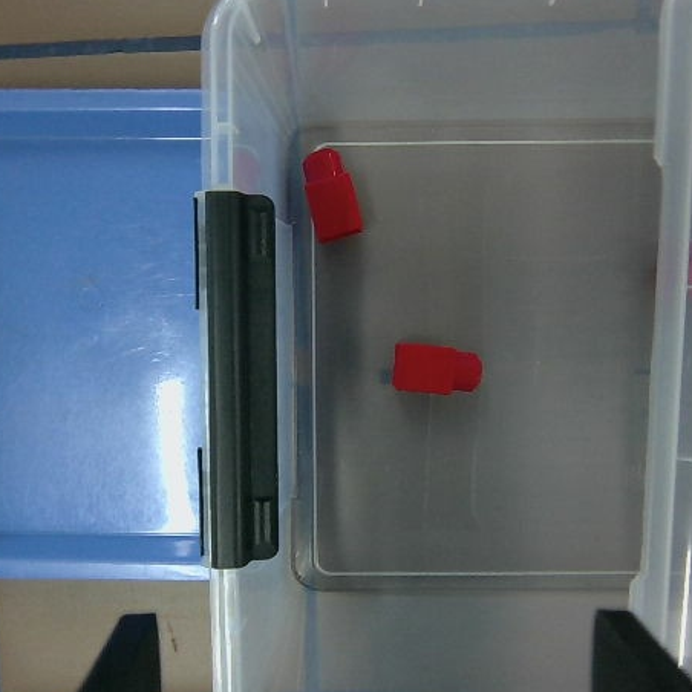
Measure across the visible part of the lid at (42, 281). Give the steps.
Actual size: about 33.5 cm
Endpoints: (40, 92), (46, 576)
Size in the image = sqrt((46 - 40)^2 + (576 - 92)^2) = 484 px
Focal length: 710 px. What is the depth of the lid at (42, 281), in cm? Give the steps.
Distance = focal length * actual size / size in the image = 710 * 33.5 / 484 = 49.1 cm
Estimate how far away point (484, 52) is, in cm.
48.7
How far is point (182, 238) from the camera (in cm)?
50.4
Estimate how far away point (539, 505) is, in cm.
50.4
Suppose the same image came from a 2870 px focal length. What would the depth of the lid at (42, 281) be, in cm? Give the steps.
Distance = focal length * actual size / size in the image = 2870 * 33.5 / 484 = 198.6 cm
